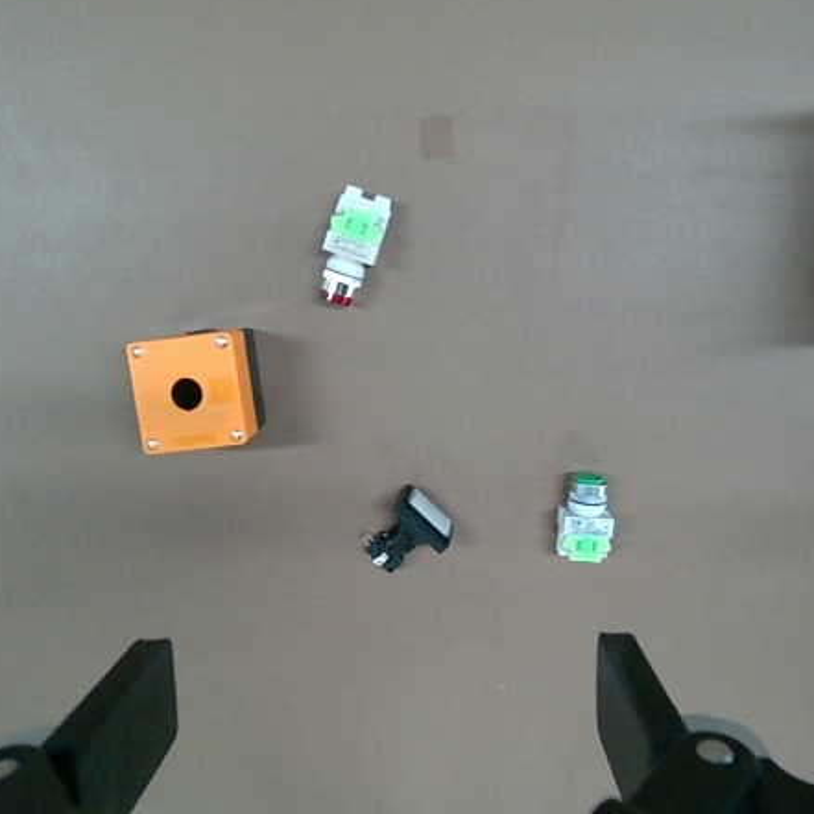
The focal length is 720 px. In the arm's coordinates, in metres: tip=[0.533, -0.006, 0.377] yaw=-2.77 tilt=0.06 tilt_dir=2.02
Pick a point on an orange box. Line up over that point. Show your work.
Orange box: at (194, 381)
Where the gripper would land: (420, 386)
Gap right in the picture ~ -0.154 m
Gap up in the picture ~ 0.016 m
Picture right, in the arm's axes = (cos(yaw), sin(yaw)) = (cos(-2.77), sin(-2.77)) = (-0.932, -0.363)
Picture up, in the arm's axes = (-sin(yaw), cos(yaw)) = (0.363, -0.932)
Move = gap right * picture right + gap up * picture up = -0.154 * (-0.932, -0.363) + 0.016 * (0.363, -0.932) = (0.149, 0.041) m
Goal = tip + move = (0.533, -0.006) + (0.149, 0.041) = (0.682, 0.035) m
Distance to move = sqrt(0.149**2 + 0.041**2) = 0.155 m
Lined up already (within 0.02 m)? 0.155 >= 0.02, so no
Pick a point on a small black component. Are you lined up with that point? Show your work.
Small black component: at (423, 523)
Where the gripper would land: (420, 386)
Gap right in the picture ~ 0.001 m
Gap up in the picture ~ -0.097 m
Picture right, in the arm's axes = (cos(yaw), sin(yaw)) = (cos(-2.77), sin(-2.77)) = (-0.932, -0.363)
Picture up, in the arm's axes = (-sin(yaw), cos(yaw)) = (0.363, -0.932)
Move = gap right * picture right + gap up * picture up = 0.001 * (-0.932, -0.363) + (-0.097) * (0.363, -0.932) = (-0.036, 0.090) m
Goal = tip + move = (0.533, -0.006) + (-0.036, 0.090) = (0.497, 0.084) m
Distance to move = sqrt((-0.036)**2 + 0.090**2) = 0.097 m
Lined up (within 0.02 m)? 0.097 >= 0.02, so no
